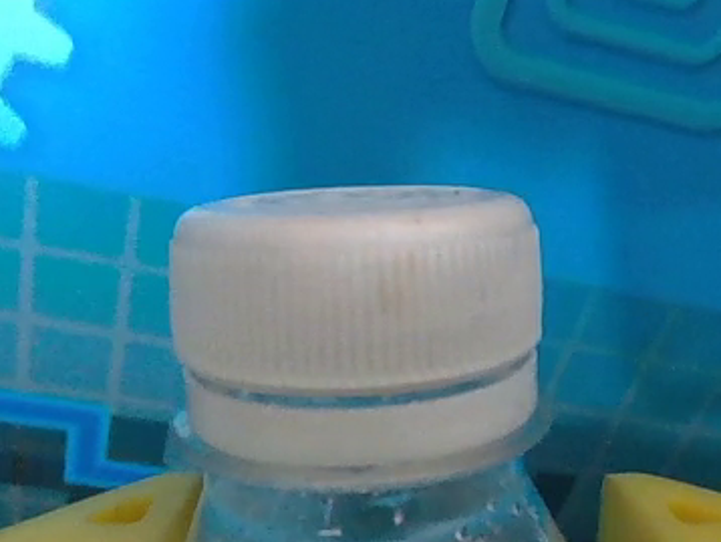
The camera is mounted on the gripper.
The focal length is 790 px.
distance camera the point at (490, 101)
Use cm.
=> 27.9 centimeters
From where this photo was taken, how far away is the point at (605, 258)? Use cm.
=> 31.6 centimeters
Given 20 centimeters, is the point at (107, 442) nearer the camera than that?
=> no
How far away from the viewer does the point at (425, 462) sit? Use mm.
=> 75 millimeters
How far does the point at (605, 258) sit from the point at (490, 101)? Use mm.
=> 85 millimeters
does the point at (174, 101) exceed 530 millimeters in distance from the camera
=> no
